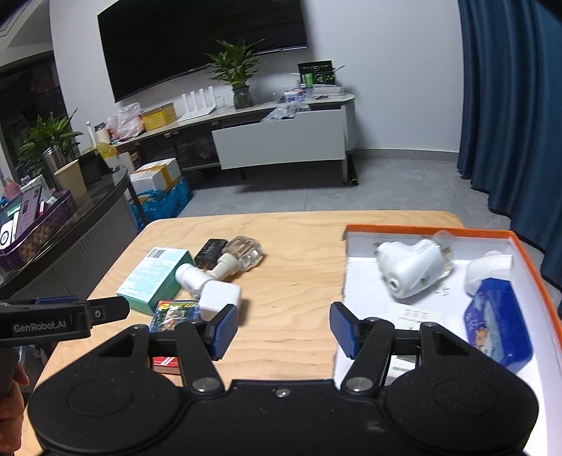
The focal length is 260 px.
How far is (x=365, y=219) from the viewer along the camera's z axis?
396 mm

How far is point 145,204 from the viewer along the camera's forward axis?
124.5cm

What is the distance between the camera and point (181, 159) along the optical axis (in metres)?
1.444

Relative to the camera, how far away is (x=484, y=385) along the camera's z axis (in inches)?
1.73

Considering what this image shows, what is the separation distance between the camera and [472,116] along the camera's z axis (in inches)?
41.57

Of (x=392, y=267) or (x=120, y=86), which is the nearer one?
(x=392, y=267)

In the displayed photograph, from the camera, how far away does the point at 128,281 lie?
0.968ft

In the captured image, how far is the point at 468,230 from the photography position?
0.263 meters

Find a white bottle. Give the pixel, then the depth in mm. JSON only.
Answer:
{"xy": [487, 270], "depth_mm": 214}

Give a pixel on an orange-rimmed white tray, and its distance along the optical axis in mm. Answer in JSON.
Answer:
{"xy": [422, 230], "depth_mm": 277}

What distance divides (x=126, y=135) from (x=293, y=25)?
1225 millimetres

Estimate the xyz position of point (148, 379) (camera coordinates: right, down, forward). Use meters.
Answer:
(-0.034, 0.034, 0.053)

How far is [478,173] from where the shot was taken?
3.640 feet

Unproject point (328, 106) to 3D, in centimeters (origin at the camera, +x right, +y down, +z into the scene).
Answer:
(21.5, -67.3, 112.3)

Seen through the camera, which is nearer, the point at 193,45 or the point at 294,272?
the point at 294,272

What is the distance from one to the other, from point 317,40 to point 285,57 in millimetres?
226

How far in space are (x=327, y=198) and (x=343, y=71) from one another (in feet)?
2.721

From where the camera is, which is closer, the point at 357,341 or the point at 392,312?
the point at 357,341

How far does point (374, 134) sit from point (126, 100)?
1842 millimetres

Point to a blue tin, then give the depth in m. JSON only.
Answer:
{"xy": [497, 323], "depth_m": 0.156}
